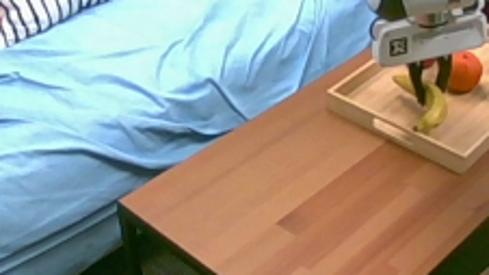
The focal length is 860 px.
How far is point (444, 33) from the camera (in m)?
1.441
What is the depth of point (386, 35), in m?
1.413
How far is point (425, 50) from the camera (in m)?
1.447
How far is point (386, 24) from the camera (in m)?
1.417
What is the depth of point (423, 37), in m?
1.436
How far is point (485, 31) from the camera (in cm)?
145.6
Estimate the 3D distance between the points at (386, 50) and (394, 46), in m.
0.016
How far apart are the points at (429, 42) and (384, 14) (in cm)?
19.3
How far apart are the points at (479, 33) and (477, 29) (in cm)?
1.0
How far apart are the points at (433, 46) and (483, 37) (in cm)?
9.1
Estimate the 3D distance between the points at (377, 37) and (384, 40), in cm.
1.2
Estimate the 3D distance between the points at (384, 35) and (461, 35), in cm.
14.1
